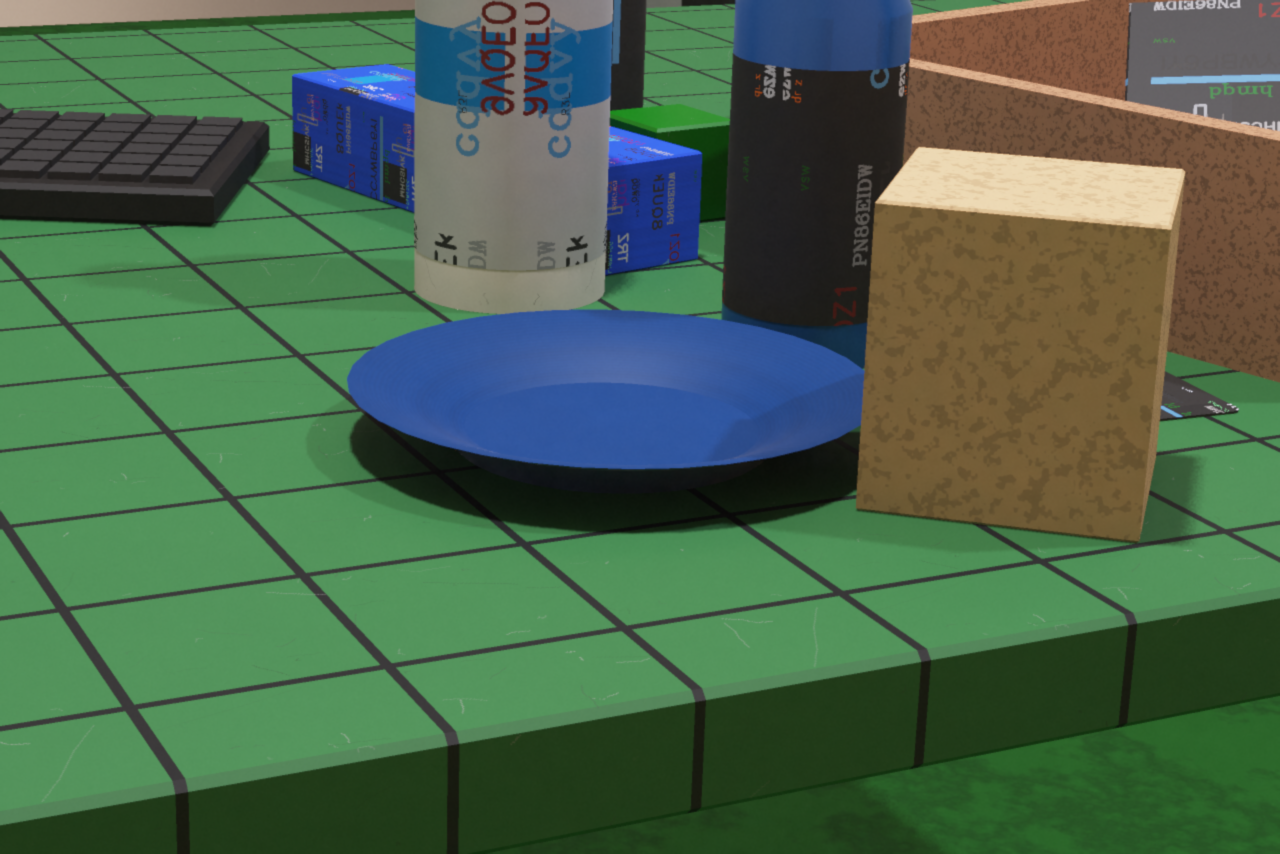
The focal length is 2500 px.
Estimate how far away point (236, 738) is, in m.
0.515
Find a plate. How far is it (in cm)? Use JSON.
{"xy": [610, 396], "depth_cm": 73.1}
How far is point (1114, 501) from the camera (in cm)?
63.8
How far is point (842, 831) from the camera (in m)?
1.891
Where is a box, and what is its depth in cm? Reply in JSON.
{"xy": [1018, 341], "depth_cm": 63.2}
